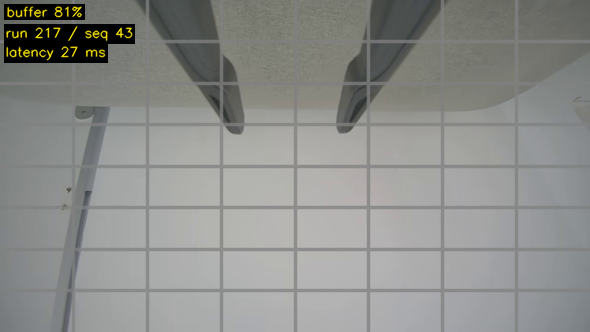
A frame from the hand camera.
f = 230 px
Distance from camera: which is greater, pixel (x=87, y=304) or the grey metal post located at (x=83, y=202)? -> the grey metal post located at (x=83, y=202)
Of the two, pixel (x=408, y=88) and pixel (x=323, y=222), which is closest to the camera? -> pixel (x=408, y=88)
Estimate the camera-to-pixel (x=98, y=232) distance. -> approx. 0.440 m
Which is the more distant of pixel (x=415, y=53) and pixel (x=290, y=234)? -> pixel (x=290, y=234)
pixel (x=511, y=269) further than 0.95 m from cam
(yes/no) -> no
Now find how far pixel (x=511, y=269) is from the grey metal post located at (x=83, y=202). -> approx. 1.045 m
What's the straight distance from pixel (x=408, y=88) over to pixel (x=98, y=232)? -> approx. 0.664 m
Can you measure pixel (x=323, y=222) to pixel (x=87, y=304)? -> approx. 0.480 m
